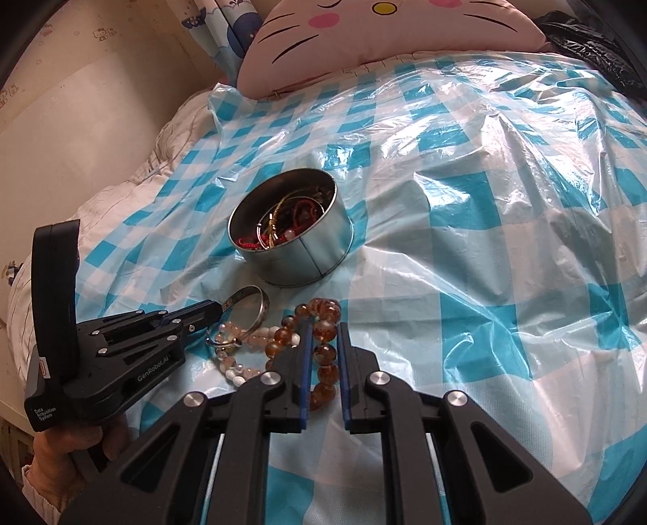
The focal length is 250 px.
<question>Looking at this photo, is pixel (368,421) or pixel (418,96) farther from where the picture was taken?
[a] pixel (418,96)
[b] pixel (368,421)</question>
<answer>a</answer>
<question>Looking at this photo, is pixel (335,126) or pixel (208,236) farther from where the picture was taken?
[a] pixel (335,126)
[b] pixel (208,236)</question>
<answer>a</answer>
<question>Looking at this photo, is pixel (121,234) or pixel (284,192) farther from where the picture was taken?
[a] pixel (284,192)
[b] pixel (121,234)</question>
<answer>b</answer>
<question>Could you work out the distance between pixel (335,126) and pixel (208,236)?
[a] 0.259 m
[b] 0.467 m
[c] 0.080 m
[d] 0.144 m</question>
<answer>a</answer>
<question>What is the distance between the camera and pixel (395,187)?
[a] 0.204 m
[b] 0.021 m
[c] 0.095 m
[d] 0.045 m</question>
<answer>a</answer>
